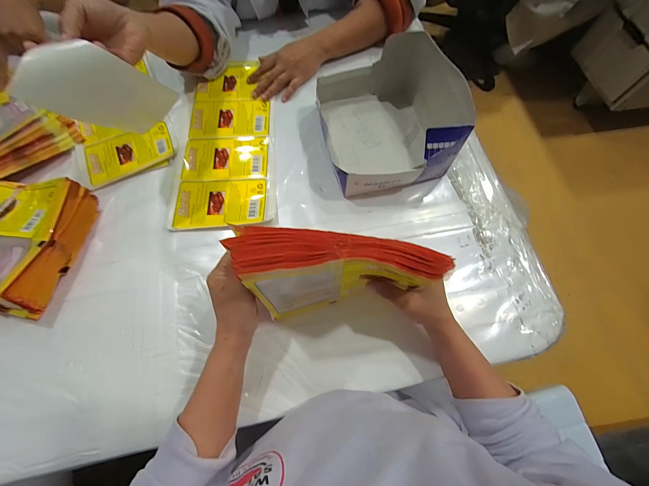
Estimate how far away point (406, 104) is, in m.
0.40
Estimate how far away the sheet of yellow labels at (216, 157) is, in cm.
49.3
